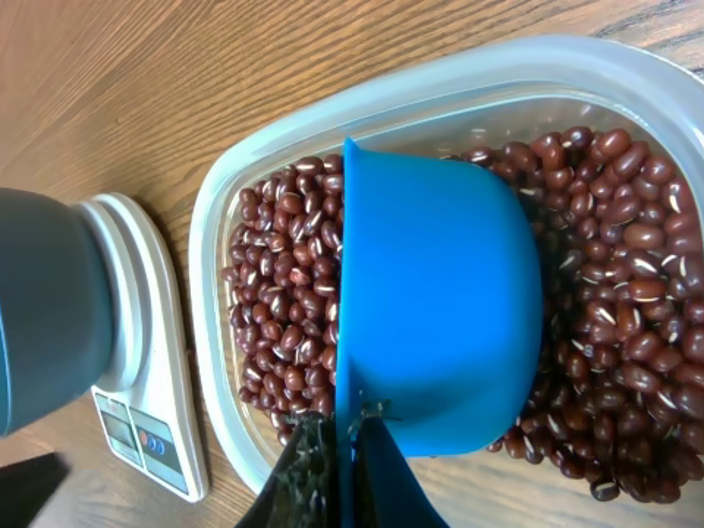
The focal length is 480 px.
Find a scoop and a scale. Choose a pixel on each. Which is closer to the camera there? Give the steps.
Scoop: pixel (442, 277), depth ~ 9.8 cm
Scale: pixel (143, 390), depth ~ 34.0 cm
Depths: 9.8 < 34.0
Closer: scoop
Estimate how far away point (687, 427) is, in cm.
9.8
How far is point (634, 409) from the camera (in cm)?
10.5
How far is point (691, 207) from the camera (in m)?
0.10
